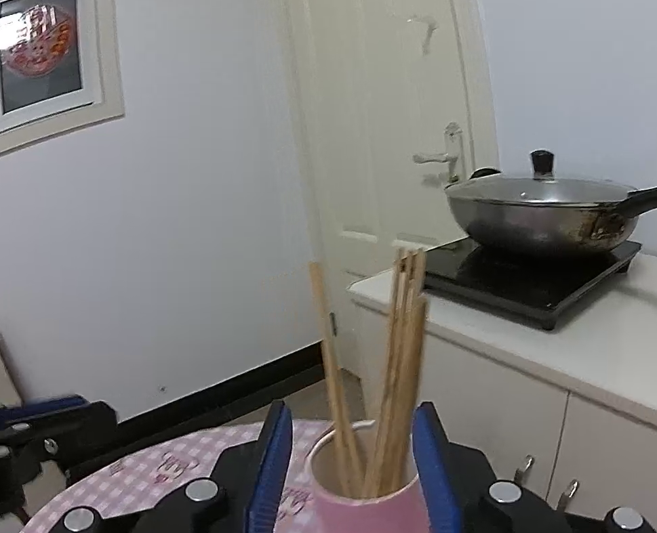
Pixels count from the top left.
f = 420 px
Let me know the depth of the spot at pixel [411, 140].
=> 1.159 m
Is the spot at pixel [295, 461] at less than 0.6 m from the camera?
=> yes
